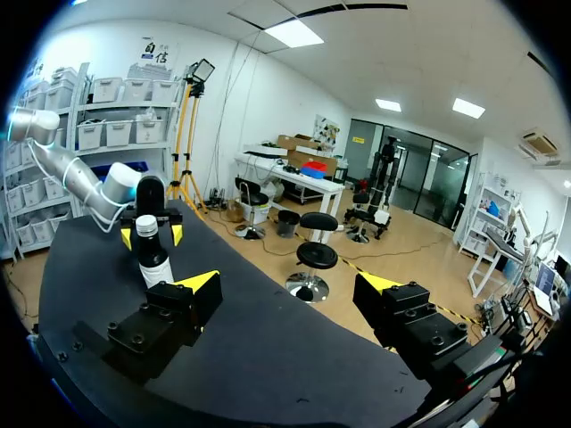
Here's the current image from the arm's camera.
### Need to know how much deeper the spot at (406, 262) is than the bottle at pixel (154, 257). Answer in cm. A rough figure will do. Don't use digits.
one hundred seventy-nine centimetres

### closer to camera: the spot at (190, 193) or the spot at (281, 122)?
the spot at (190, 193)

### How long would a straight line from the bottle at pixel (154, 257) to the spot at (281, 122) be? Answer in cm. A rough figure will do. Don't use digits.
three hundred twenty-eight centimetres

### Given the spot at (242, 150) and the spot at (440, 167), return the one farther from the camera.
the spot at (440, 167)

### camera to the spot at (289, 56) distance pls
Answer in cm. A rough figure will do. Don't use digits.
two hundred twenty-five centimetres

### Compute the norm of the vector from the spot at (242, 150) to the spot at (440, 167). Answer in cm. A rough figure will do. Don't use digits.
four hundred sixty-five centimetres

